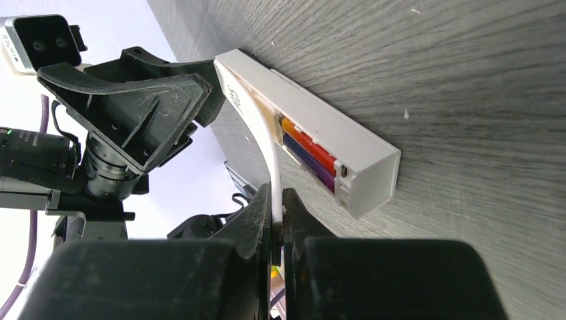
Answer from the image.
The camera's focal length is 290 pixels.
- measured distance the remote at (x=347, y=143) to the surface at (x=465, y=41) (millimetres): 54
- nearer of the surface at (x=465, y=41) and the remote at (x=347, y=143): surface at (x=465, y=41)
- the surface at (x=446, y=50) distance from viewpoint (millimetres): 74
- foreground pick, the surface at (x=234, y=27) vs the surface at (x=303, y=152): surface at (x=303, y=152)
- the surface at (x=157, y=133) z distance from camera (millimetres): 211
